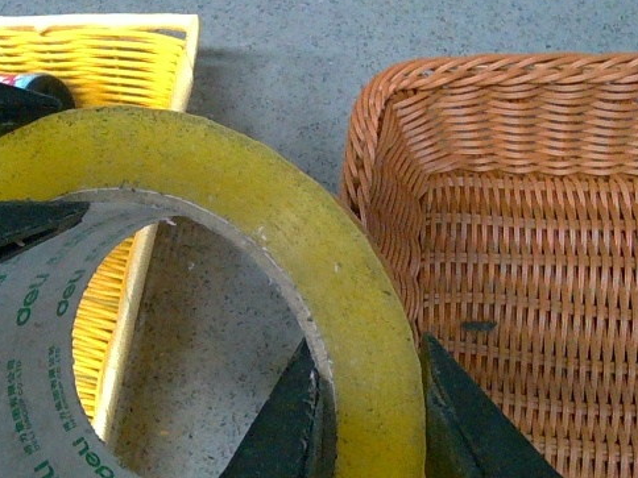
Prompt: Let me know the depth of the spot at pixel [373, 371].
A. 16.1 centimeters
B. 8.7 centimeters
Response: B

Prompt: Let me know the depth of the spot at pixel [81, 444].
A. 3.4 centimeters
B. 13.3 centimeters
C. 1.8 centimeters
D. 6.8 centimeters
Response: B

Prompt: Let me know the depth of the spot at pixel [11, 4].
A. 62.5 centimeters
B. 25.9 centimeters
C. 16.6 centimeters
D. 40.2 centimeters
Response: D

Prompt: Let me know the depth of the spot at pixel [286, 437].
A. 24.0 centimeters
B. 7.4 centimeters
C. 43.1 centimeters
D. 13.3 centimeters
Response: B

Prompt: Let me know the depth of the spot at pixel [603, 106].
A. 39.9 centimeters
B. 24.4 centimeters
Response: B

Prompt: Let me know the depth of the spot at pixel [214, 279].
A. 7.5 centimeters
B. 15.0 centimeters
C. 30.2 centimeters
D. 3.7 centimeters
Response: C

